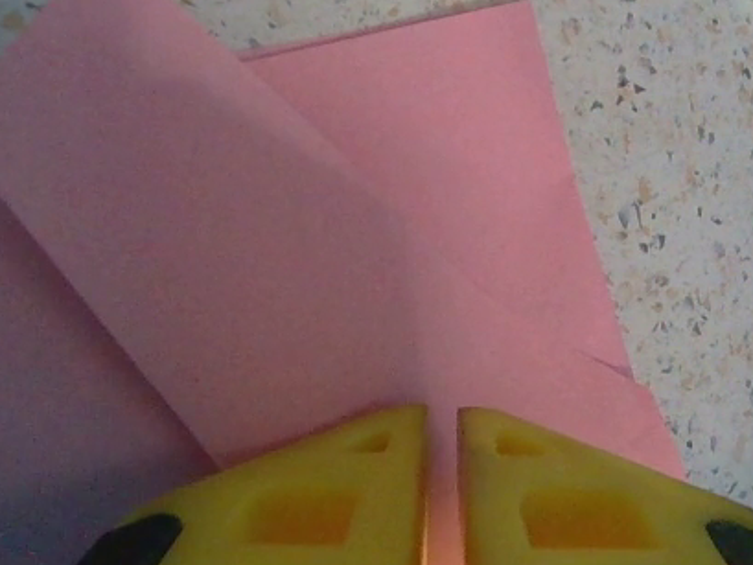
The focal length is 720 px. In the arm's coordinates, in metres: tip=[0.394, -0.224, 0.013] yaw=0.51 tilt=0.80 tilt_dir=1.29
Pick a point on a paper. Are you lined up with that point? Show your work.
Paper: at (301, 223)
Going straight down, the gripper lands at: (438, 445)
Error right in the picture ≈ -0.020 m
Error up in the picture ≈ 0.028 m
Picture right, in the arm's axes = (cos(yaw), sin(yaw)) = (cos(0.51), sin(0.51)) = (0.873, 0.488)
Picture up, in the arm's axes = (-sin(yaw), cos(yaw)) = (-0.488, 0.873)
Move = error right × picture right + error up × picture up = -0.020 × (0.873, 0.488) + 0.028 × (-0.488, 0.873) = (-0.031, 0.015) m
Target = tip + move = (0.394, -0.224) + (-0.031, 0.015) = (0.363, -0.209) m
Distance to move = √((-0.031)² + 0.015²) = 0.034 m
Lined up (within 0.02 m)? 0.034 ≥ 0.02, so no
